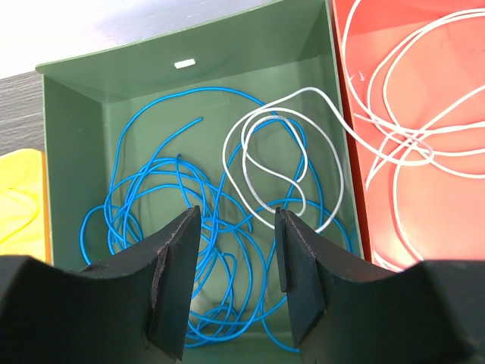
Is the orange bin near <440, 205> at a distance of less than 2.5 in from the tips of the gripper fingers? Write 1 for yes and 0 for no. 0
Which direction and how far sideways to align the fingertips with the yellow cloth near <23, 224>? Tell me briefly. From here, 7.3 in to the left.
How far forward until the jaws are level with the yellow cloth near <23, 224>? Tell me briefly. 2.0 in more.
